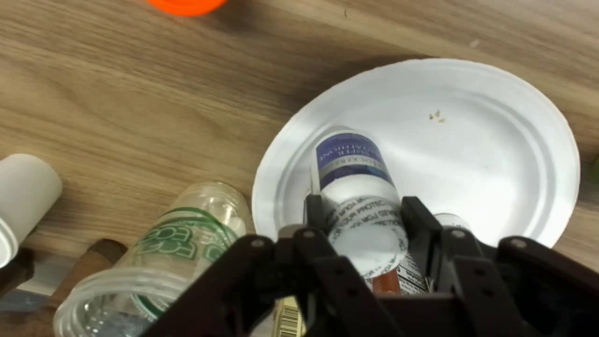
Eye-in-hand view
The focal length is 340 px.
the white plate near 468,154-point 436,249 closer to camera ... point 436,249
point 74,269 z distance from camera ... 276 mm
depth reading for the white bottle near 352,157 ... 189 mm
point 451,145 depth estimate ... 230 mm
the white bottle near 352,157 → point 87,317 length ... 161 mm
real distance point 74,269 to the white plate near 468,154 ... 312 mm
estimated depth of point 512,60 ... 200 mm
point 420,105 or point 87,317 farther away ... point 420,105
